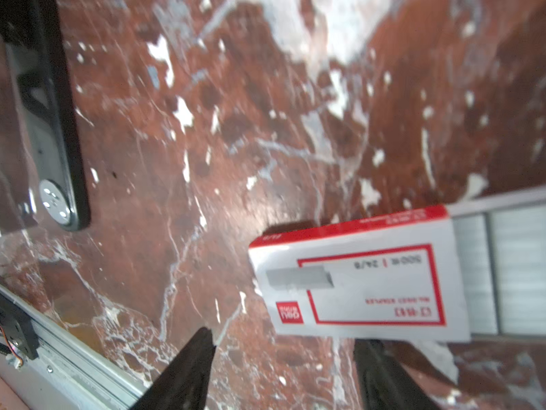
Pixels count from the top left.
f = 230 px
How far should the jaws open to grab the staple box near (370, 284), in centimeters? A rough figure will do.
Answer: 4 centimeters
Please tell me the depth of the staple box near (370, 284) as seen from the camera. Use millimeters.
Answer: 76 millimeters
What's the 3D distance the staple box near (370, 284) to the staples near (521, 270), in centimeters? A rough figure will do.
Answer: 4 centimeters
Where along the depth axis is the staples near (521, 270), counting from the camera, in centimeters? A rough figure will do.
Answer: 7 centimeters
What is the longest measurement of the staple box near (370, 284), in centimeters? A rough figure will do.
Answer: 7 centimeters
